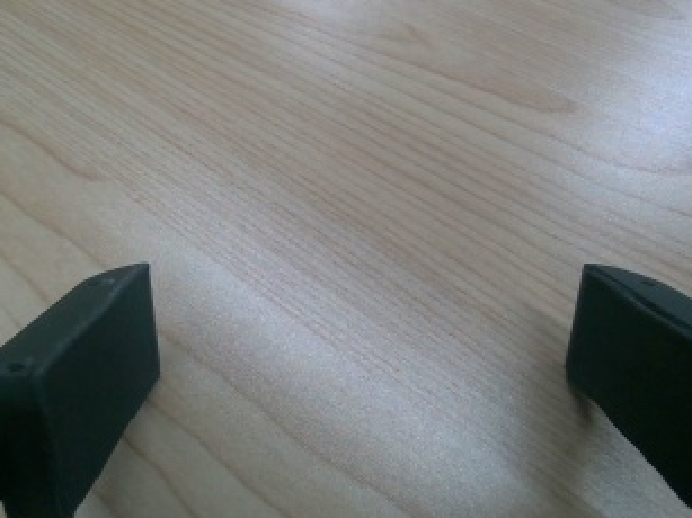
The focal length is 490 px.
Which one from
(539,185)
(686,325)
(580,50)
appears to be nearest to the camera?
(686,325)

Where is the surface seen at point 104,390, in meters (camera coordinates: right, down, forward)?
(-0.035, 0.019, 0.069)

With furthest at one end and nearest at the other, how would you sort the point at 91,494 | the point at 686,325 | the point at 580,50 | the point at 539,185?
the point at 580,50 → the point at 539,185 → the point at 91,494 → the point at 686,325

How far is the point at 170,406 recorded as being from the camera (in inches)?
3.74

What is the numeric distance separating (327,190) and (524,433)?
6.8 centimetres

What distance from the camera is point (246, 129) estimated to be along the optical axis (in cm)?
12.9

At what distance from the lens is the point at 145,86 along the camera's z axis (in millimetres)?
135

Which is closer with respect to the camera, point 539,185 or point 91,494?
point 91,494

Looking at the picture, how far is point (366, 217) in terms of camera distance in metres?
0.118

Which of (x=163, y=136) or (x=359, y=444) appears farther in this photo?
(x=163, y=136)

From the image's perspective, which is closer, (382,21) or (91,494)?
(91,494)

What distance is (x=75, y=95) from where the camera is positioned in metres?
0.133

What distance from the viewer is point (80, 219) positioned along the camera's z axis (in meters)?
0.114

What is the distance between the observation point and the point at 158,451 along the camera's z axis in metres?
0.091

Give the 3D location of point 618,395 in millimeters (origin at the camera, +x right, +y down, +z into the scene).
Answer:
(42, 21, 77)

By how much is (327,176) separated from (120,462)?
7.7 cm

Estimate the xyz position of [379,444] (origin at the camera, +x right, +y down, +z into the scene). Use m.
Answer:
(0.006, 0.035, 0.094)

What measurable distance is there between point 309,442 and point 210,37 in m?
0.120

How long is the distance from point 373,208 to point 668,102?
9.1 centimetres

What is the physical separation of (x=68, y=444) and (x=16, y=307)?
5.8cm

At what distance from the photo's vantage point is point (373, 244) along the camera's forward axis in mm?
114

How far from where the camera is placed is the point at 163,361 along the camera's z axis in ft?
0.326
